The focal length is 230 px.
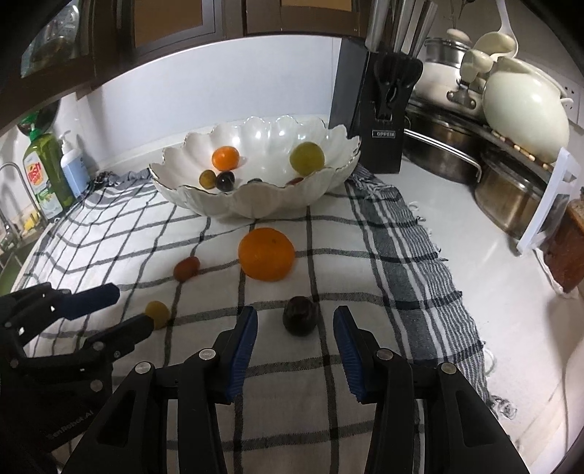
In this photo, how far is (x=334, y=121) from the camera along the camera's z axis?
0.37m

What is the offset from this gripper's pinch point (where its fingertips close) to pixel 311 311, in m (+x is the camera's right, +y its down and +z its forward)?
(0.010, 0.004, 0.018)

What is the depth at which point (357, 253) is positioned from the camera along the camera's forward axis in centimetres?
21.1

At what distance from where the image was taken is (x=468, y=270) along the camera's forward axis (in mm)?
191

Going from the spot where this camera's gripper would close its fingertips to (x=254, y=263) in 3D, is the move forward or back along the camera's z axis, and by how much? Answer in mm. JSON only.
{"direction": "forward", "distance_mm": 45}

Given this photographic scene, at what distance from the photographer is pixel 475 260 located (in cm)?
20.0

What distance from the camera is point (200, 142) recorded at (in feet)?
1.09

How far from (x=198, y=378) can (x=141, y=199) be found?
360 mm

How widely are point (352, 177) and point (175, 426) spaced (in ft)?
1.14

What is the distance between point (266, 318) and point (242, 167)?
264mm

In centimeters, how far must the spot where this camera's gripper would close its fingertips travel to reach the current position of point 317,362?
4.3

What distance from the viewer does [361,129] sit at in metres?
0.29

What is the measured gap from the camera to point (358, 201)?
0.904 feet

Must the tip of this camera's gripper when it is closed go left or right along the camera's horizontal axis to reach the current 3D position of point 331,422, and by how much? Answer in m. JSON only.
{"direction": "right", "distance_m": 0.022}

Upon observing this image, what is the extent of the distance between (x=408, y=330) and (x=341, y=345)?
0.09 meters

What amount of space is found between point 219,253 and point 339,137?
239mm

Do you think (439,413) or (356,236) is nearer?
(439,413)

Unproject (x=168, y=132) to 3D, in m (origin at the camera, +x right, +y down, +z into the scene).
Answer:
(-0.276, -0.256, 0.381)

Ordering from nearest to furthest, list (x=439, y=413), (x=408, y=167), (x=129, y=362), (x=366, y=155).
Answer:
(x=439, y=413)
(x=129, y=362)
(x=366, y=155)
(x=408, y=167)

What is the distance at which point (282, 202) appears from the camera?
0.20 meters

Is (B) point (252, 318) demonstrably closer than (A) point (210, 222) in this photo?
Yes

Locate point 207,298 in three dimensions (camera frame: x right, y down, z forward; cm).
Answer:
(-7.5, 4.0, 17.9)

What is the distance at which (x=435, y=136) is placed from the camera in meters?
0.30

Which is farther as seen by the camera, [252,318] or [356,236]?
[356,236]

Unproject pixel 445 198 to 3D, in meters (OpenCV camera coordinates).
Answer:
(0.236, -0.082, 0.290)

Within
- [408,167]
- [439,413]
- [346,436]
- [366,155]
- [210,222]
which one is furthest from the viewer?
[408,167]

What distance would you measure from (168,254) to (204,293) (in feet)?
0.25
